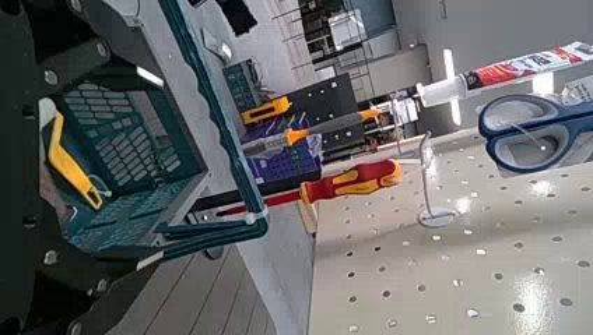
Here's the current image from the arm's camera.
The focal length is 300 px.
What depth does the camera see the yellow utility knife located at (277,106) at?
Roughly 301.0 cm
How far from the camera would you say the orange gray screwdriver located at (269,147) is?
Roughly 47.2 cm
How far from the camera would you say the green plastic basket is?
Roughly 40.7 cm
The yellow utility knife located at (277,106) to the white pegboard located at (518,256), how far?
Roughly 287.7 cm
